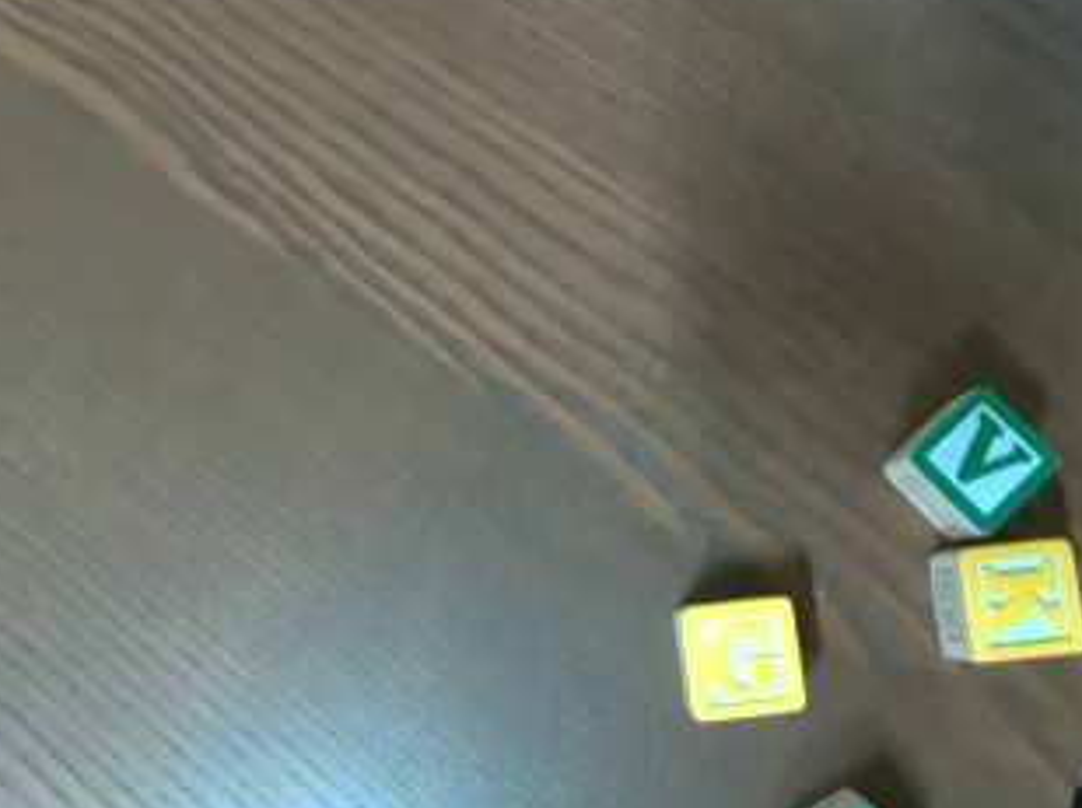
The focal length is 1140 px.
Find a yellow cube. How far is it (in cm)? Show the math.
Pixel: (733, 638)
Edges: (734, 604), (747, 716)
Size in pixels = √((747 - 734)² + (716 - 604)²) = 113 px
Actual size ≈ 3.0 cm
Depth = focal length × actual size / size in pixels = 1140 × 3.0 / 113 = 30.3 cm
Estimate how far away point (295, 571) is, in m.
0.347
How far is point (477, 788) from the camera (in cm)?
33.3
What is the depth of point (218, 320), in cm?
36.2
